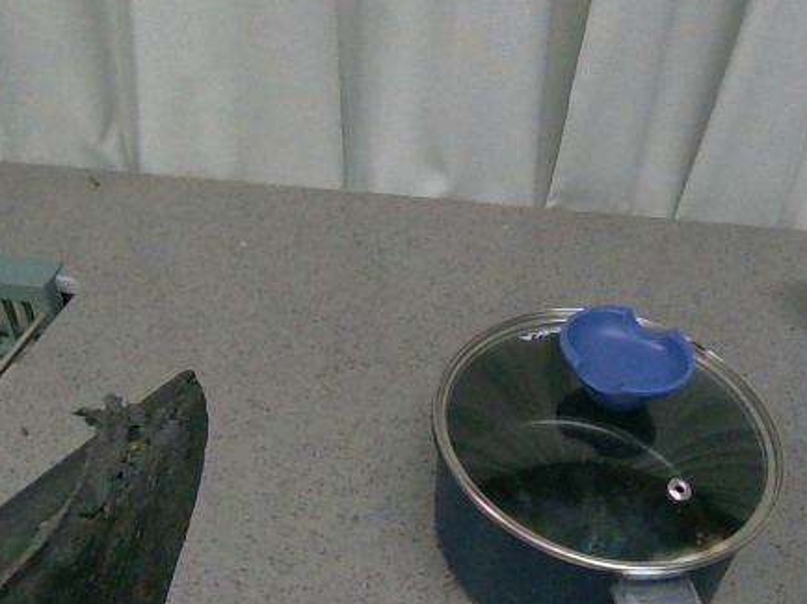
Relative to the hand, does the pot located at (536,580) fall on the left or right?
right
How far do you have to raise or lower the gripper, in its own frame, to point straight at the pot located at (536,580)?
down: 213 millimetres
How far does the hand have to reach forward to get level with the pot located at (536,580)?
131 millimetres
